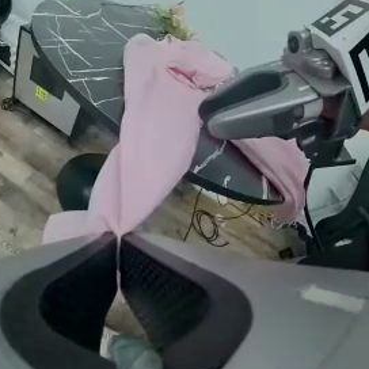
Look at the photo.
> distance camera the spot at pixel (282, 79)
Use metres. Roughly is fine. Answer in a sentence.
I'd say 0.20 m.
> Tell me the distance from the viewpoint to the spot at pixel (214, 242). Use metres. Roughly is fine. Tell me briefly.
Somewhere near 1.24 m.
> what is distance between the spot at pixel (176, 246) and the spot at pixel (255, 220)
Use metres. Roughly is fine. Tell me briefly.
Around 1.49 m, point to point.
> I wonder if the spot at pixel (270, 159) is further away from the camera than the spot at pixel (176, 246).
yes
